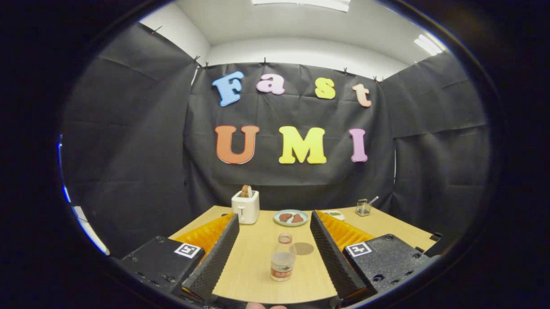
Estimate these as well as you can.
### Figure out whether the spot at [288, 184] or the white toaster is nearer the camera. If it isn't there, say n/a.
The white toaster.

### From this vantage point, how far off is the tabletop at pixel [251, 265]? Answer in centimetres. If it isn't there, say n/a.
About 33.6 cm.

